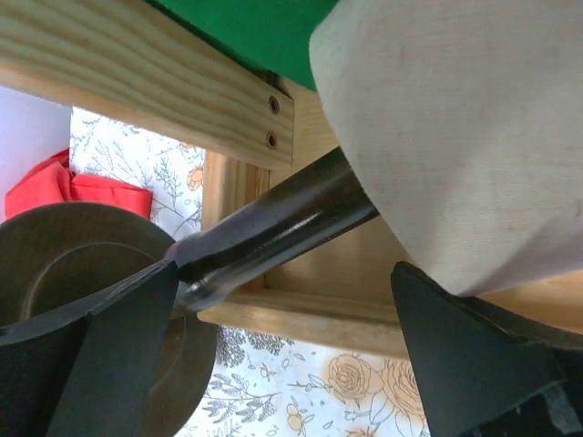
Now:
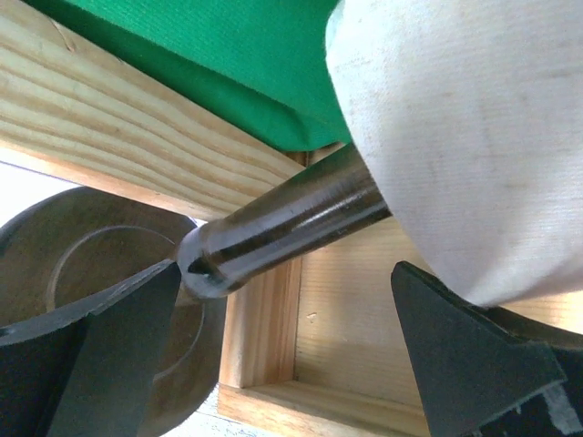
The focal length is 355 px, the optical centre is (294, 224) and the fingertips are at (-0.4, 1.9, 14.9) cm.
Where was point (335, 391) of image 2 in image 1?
[303, 294]
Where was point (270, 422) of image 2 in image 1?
[247, 321]
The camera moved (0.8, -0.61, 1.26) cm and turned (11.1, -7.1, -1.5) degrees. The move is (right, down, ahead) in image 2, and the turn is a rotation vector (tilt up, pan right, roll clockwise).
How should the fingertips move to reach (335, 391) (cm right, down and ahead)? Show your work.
Match in image 1: (303, 294)
Lens distortion: small
Corrected for the turn = (303, 294) rotated by (-11.1, 7.1, 1.5) degrees = (346, 371)
Shift in y = 371 - 391 = -20 px
Pixels from centre = 371 - 224 = 147 px
Depth = (focal length * move down - pixels from centre * move ahead) / shift = (355 * (-0.61) - 147 * 1.26) / (-20) = (-216.55 - 185.22) / (-20) = -401.77 / (-20) = 20.1 cm
Right of the camera ≈ 2.4 cm
Down from the camera ≈ 9.6 cm
Offset = (right, down, depth) - fingertips = (2.4, 9.6, 20.1) - (-0.4, 1.9, 14.9) = (2.8, 7.7, 5.2) cm
Would the fingertips close on that exact spot? no
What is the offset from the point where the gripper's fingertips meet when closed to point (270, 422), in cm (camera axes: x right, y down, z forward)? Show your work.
Match in image 1: (247, 321)
Lens distortion: small, but the point shifts too little to triangulate reliably
Estimated depth ≈ 16.3 cm
Right of the camera = (x - centre x) * depth / focal length = (270 - 294) * 16.3 / 355 = -1.1 cm
Down from the camera = (y - centre y) * depth / focal length = (422 - 224) * 16.3 / 355 = 9.1 cm
Offset = (right, down, depth) - fingertips = (-1.1, 9.1, 16.3) - (-0.4, 1.9, 14.9) = (-0.7, 7.2, 1.4) cm
Would the fingertips close on that exact spot? no
